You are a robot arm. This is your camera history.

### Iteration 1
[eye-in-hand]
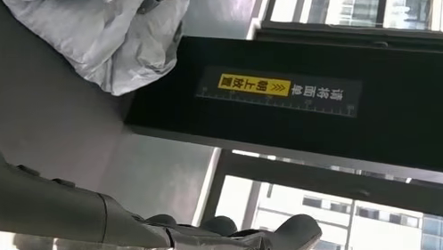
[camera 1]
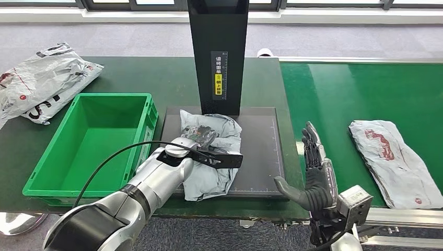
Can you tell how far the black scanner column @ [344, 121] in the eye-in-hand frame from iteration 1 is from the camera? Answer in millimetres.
approx. 442 mm

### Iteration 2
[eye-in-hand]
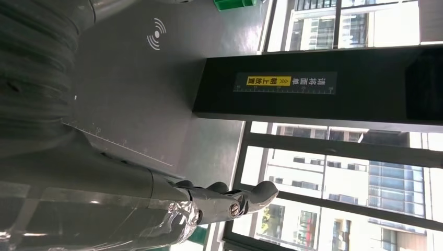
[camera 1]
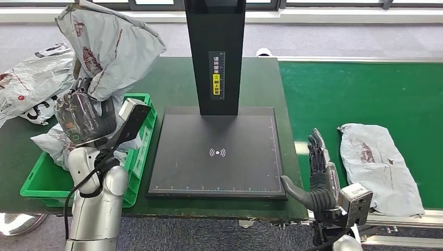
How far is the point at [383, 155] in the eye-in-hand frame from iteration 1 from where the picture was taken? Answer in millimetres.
approx. 418 mm
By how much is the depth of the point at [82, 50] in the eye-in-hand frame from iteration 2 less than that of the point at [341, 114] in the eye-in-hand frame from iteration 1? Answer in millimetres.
168 mm
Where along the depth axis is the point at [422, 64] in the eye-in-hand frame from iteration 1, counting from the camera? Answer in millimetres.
approx. 441 mm
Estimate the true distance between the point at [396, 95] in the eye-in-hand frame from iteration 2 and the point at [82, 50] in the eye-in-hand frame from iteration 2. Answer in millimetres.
approx. 479 mm
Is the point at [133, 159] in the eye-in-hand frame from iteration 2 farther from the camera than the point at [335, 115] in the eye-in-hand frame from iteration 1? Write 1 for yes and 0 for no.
0
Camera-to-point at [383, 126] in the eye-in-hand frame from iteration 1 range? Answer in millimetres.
approx. 429 mm
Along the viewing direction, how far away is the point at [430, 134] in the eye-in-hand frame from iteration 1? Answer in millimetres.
approx. 409 mm
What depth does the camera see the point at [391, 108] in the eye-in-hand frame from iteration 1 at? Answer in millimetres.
approx. 433 mm
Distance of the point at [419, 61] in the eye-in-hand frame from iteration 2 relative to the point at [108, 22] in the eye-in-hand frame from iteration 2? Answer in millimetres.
approx. 497 mm
